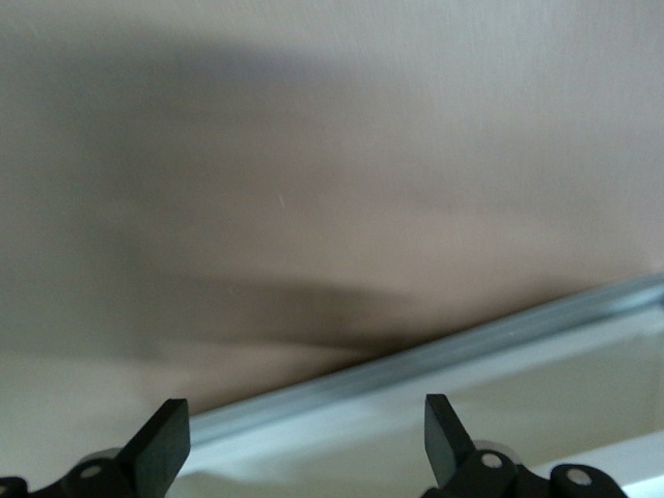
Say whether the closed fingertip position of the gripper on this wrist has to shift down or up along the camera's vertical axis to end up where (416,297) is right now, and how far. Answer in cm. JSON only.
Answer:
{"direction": "up", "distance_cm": 4.2}

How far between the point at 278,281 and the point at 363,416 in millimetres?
82

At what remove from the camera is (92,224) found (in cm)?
15.9

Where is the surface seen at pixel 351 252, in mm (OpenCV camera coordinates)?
(7, 0, 174)

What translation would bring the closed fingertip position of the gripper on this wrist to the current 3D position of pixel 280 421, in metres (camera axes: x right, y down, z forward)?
(-0.017, 0.022, 0.037)

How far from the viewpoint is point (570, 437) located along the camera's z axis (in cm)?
19.6

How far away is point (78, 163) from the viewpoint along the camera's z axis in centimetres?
14.7

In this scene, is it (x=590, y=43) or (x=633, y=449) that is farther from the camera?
(x=633, y=449)

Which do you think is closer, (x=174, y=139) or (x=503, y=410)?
(x=174, y=139)

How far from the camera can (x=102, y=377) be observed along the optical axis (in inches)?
7.89

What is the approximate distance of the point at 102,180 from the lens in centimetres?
15.0

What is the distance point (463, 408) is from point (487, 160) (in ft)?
0.392

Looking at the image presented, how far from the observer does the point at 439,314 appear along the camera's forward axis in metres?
0.194

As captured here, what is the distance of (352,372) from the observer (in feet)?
0.662

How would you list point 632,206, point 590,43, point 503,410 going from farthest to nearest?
point 503,410 > point 632,206 > point 590,43

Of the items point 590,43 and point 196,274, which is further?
point 196,274

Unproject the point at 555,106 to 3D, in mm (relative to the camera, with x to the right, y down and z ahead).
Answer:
(82, -55, 148)

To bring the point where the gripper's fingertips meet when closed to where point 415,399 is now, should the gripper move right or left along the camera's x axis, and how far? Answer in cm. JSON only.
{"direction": "right", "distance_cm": 5.0}

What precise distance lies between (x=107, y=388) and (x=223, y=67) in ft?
0.554

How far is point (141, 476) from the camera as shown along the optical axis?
11.4cm

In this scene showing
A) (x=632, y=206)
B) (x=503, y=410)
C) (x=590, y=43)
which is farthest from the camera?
(x=503, y=410)

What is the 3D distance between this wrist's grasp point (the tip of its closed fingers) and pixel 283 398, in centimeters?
4.6

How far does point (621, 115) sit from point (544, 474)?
0.536ft

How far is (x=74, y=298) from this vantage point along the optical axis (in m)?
0.176

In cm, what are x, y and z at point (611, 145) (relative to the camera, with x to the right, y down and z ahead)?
(10.9, -4.2, 15.7)

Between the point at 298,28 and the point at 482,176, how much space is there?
0.088 meters

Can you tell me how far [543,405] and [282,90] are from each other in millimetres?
186
